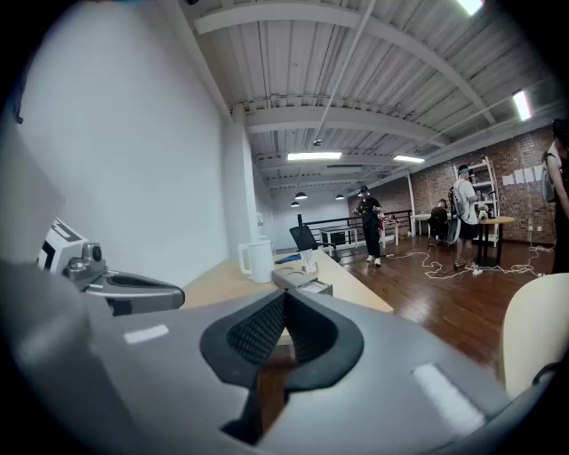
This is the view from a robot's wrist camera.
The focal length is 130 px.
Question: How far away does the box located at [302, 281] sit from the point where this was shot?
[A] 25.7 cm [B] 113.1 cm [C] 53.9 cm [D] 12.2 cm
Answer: C

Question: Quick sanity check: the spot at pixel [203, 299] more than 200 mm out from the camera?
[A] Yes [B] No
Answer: A

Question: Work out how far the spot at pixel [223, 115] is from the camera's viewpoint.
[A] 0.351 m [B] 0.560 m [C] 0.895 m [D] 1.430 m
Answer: D

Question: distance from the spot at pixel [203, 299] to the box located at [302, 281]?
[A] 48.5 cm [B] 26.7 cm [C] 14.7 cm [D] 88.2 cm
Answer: A

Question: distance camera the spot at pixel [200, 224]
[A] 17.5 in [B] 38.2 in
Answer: B

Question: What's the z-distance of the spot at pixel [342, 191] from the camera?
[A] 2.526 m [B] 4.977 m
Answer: B

